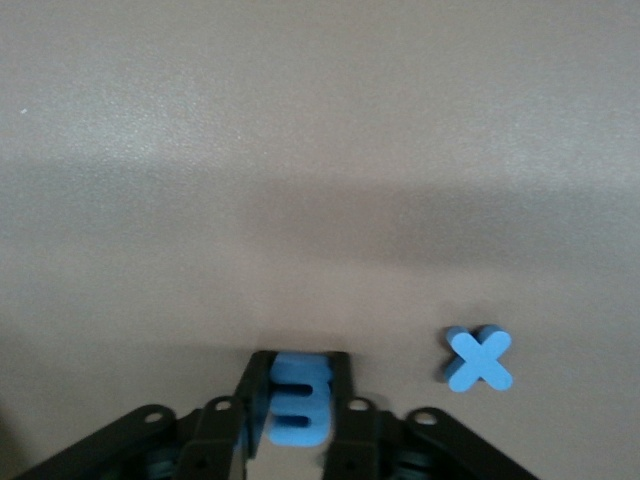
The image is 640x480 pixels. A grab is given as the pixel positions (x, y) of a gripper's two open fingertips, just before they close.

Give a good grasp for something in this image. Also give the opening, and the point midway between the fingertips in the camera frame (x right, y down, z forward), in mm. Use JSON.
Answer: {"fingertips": [[470, 431], [473, 272]], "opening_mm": 67, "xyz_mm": [58, 43, 152]}

